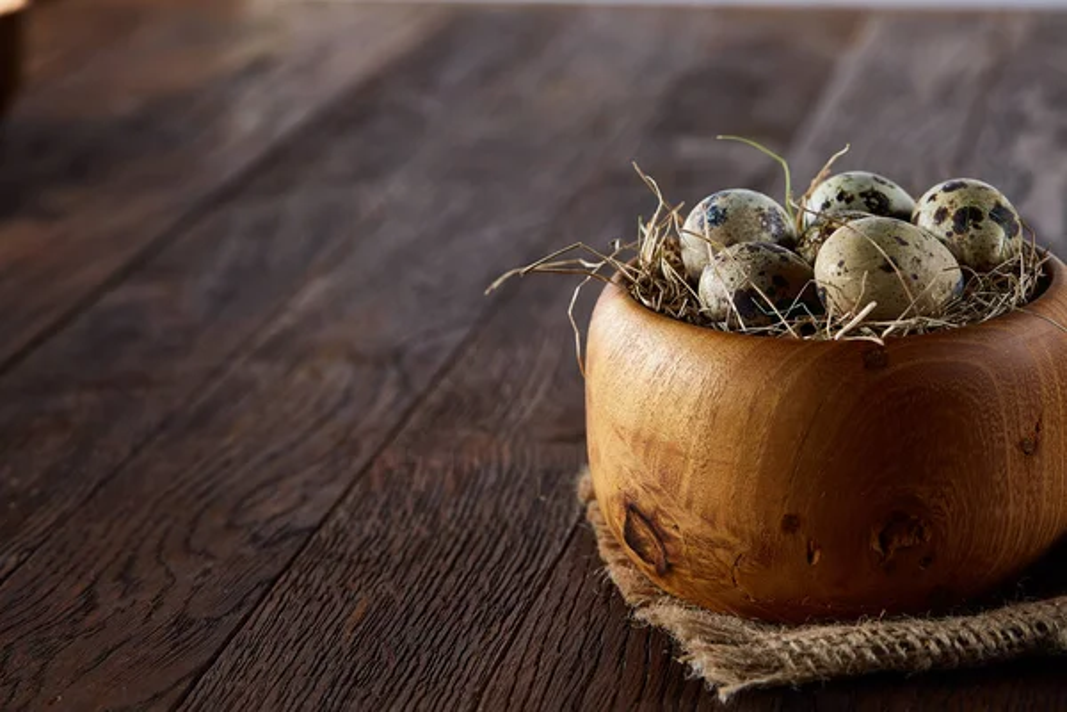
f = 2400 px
- the speckled quail egg at [886, 269] z-depth: 49.9 cm.
- depth of the spot at pixel [977, 465]: 49.3 cm.
- the spot at pixel [895, 397] depth value: 48.8 cm.
- depth to the spot at pixel [776, 381]: 49.0 cm.
- camera range to the spot at pixel [909, 469]: 49.1 cm.
